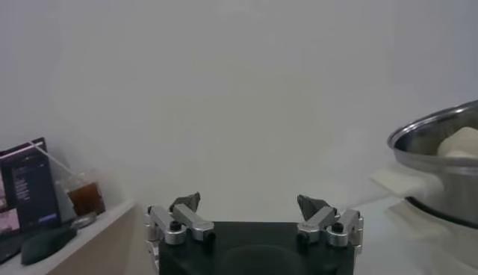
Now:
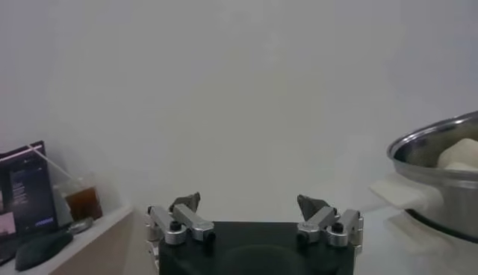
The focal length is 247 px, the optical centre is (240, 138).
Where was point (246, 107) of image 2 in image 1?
[246, 101]
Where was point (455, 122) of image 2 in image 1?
[455, 111]
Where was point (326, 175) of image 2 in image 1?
[326, 167]
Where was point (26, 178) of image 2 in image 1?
[28, 174]
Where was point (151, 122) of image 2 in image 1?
[151, 117]
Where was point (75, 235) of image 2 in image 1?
[78, 230]
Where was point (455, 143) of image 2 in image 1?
[454, 132]
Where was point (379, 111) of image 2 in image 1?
[379, 102]
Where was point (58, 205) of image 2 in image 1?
[61, 201]
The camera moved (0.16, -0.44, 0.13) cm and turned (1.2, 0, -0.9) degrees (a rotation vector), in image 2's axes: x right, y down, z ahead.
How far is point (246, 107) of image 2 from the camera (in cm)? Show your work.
Same point in image 1: (246, 101)
Lens distortion: small
With the camera's turn undone = (246, 101) rotated by (-1.2, 0, 0.9) degrees = (247, 106)
Shift in x = 247 - 246 = 1 px, too small to triangulate
Depth by eye ≈ 64.7 cm
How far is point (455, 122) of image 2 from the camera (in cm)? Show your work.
Same point in image 1: (455, 111)
Lens distortion: small
With the camera's turn undone = (455, 111) rotated by (-1.2, 0, 0.9) degrees = (455, 120)
Shift in y = 120 - 122 = -2 px, too small to triangulate
Depth by eye ≈ 39.7 cm
